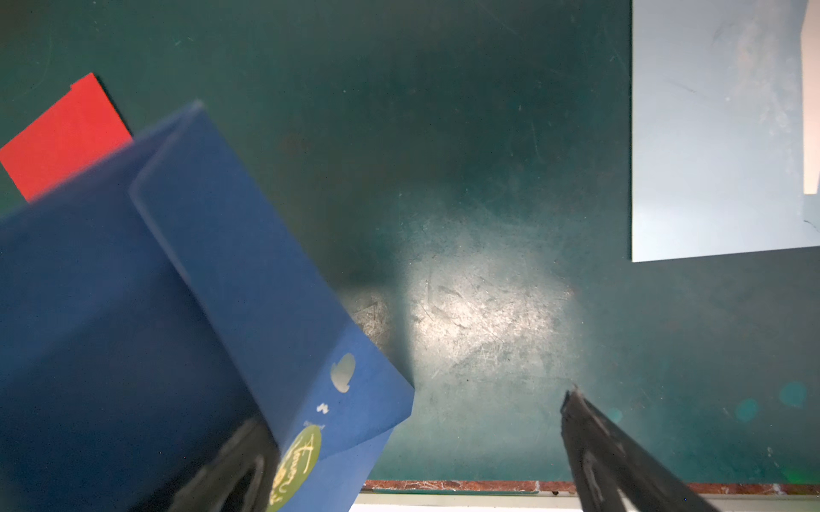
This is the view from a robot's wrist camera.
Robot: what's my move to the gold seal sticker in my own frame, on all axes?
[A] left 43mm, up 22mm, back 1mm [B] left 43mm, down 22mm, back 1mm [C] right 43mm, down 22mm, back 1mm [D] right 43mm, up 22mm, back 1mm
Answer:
B
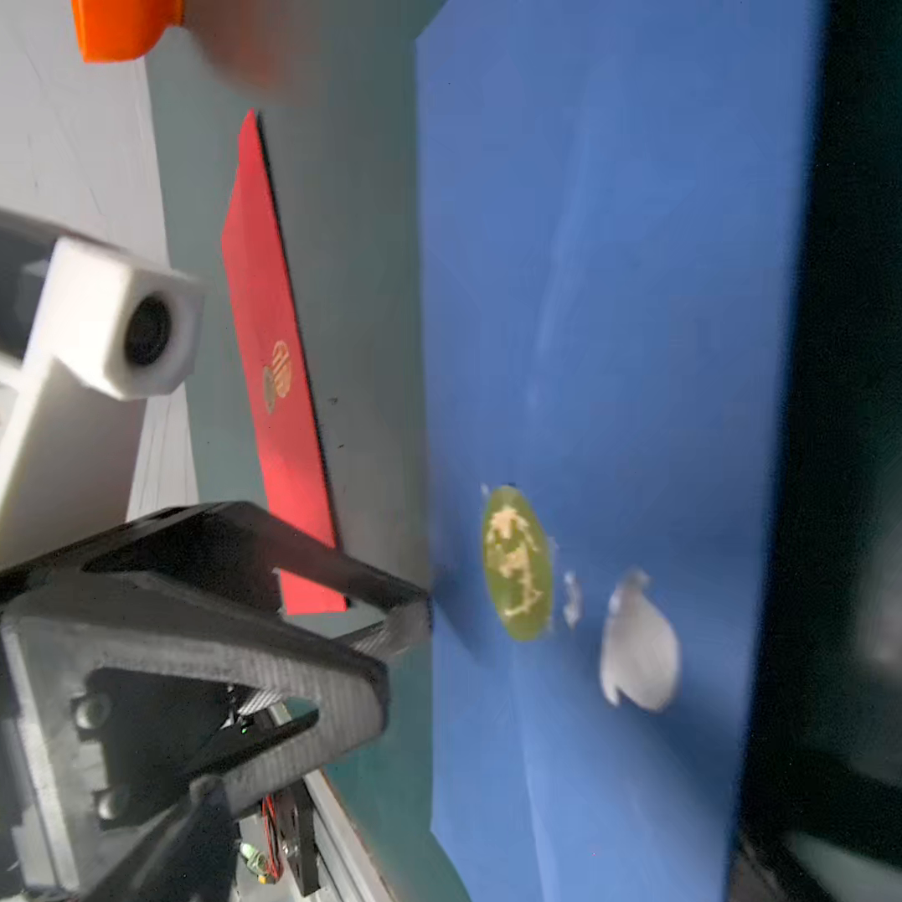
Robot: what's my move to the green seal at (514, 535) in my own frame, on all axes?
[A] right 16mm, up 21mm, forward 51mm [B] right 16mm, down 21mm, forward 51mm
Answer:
A
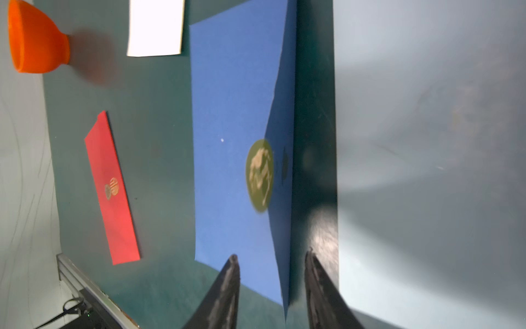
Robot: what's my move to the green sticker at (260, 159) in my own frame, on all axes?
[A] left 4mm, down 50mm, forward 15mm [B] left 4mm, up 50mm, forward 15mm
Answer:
B
